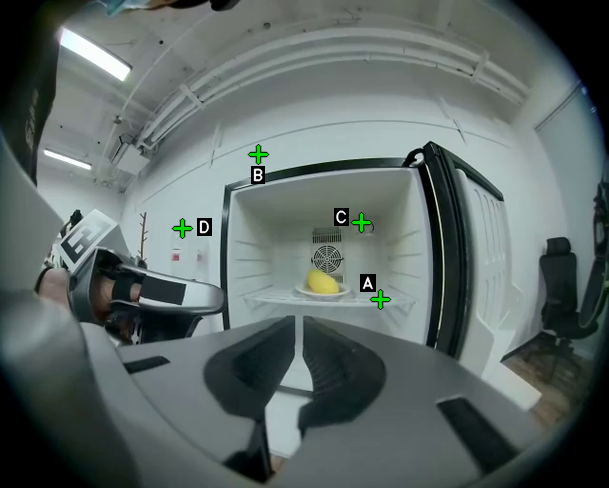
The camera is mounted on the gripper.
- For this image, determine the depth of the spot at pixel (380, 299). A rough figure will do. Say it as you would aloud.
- Twenty-five centimetres
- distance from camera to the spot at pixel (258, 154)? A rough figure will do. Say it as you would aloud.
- One hundred ten centimetres
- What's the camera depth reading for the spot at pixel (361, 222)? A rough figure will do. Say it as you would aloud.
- Forty-one centimetres
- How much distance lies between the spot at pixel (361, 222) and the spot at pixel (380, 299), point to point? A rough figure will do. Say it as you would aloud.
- Twenty-four centimetres
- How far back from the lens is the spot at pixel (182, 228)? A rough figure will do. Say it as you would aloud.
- One hundred twenty-two centimetres
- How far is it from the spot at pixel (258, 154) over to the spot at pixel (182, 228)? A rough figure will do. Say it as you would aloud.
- One hundred three centimetres
